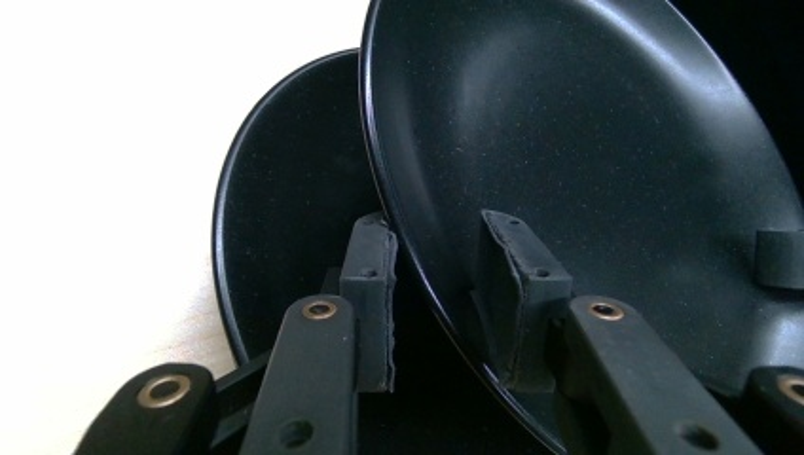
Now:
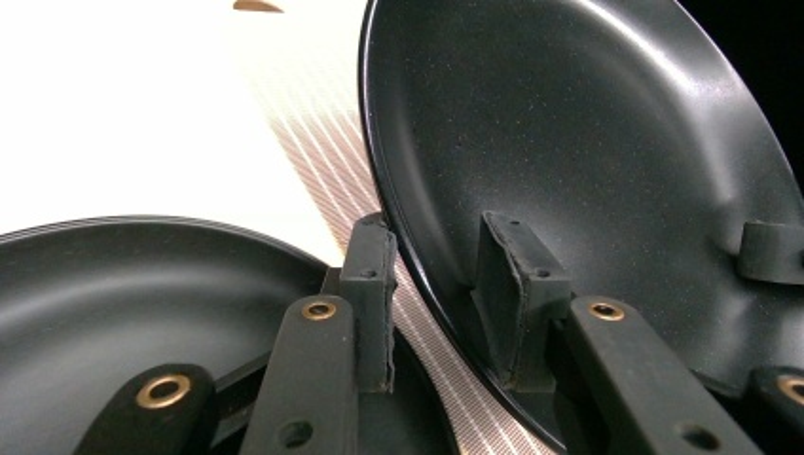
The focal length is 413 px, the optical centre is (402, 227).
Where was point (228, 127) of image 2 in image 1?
hidden
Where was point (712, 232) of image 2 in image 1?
moved
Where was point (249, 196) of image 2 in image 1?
hidden
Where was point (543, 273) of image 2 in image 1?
on the gripper
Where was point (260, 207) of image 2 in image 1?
hidden
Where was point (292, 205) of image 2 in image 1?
hidden
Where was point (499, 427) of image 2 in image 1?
hidden
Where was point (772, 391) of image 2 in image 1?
on the gripper
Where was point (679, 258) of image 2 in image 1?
moved
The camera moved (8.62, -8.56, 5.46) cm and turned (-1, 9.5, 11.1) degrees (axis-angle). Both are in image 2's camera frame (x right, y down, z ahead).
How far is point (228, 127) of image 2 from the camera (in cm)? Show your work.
In image 1: hidden, so can't triangulate
Estimated depth ≈ 25.5 cm
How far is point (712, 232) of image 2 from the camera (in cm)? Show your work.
In image 1: it moved, so can't triangulate
Estimated depth ≈ 18.0 cm
